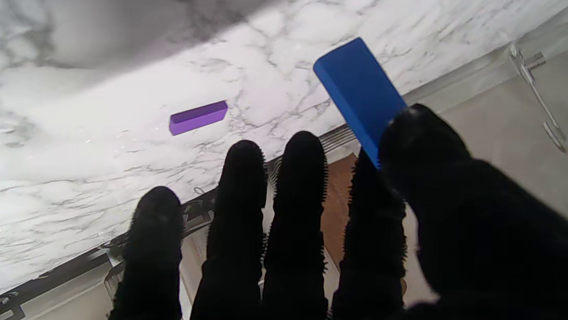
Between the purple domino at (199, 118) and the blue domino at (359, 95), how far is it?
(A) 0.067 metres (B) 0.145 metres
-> (B) 0.145 metres
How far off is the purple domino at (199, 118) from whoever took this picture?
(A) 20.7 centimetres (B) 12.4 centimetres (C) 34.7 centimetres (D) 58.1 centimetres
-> (A) 20.7 centimetres
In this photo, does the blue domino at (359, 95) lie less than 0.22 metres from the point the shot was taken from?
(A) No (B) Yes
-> (B) Yes
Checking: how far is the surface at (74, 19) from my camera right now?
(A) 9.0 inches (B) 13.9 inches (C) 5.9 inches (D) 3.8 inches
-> (D) 3.8 inches
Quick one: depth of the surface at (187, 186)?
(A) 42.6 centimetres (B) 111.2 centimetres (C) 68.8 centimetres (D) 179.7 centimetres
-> (A) 42.6 centimetres
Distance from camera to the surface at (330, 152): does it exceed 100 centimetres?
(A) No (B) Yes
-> (A) No
